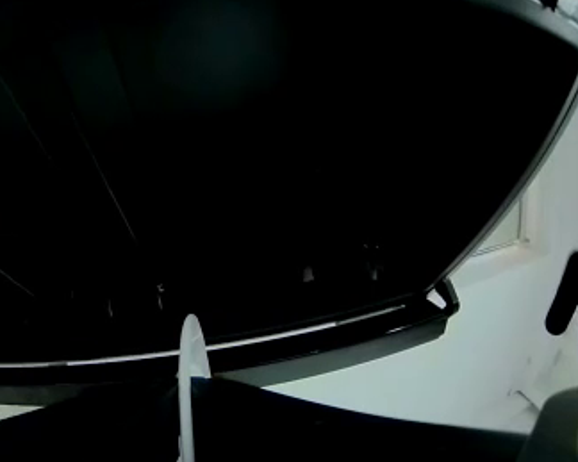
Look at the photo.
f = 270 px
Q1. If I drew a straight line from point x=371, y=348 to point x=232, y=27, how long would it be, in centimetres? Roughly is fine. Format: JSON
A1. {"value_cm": 44}

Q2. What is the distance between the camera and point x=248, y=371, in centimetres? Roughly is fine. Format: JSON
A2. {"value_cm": 28}

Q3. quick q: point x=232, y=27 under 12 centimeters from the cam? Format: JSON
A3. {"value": false}

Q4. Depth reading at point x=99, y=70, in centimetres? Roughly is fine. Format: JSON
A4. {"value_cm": 26}

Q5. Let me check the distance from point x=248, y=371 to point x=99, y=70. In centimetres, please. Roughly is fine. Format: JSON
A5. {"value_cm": 42}

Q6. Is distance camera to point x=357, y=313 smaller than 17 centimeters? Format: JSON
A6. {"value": false}

